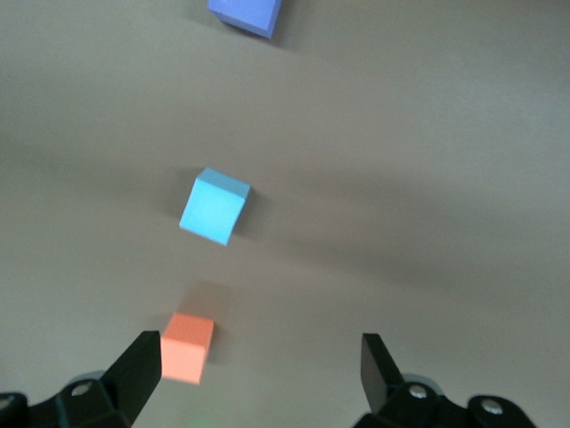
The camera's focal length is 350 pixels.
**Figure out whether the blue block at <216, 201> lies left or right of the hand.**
left

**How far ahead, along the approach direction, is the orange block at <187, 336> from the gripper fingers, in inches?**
11.7

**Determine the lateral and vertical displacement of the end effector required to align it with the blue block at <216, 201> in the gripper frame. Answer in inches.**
left by 2.6, up by 1.9

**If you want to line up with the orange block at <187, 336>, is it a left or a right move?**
left

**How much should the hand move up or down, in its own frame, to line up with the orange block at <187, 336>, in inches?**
down by 5.6

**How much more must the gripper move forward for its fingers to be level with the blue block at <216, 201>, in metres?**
0.233

